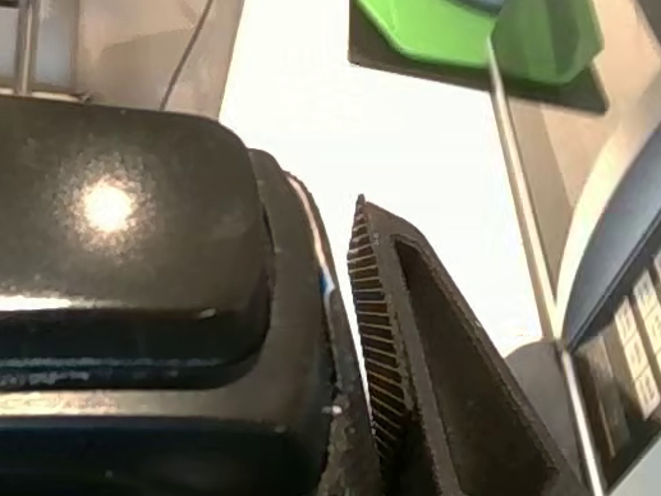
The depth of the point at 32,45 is 132.1cm.
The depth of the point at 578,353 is 49.1cm.
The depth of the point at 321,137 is 70.4cm.
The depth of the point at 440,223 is 64.2cm.
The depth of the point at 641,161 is 42.3cm.
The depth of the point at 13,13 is 127.0cm.
